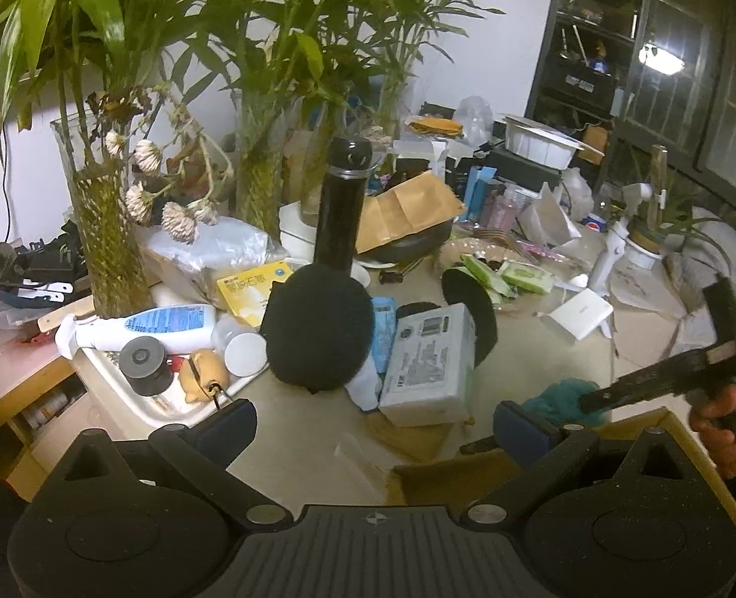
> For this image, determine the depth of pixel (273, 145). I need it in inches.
20.9 in
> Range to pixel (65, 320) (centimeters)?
38.6 cm
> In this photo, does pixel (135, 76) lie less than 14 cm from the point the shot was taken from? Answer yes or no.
No
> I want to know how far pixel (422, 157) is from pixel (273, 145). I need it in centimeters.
41.9 cm
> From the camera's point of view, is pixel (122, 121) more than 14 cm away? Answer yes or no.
Yes
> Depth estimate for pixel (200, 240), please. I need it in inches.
19.7 in
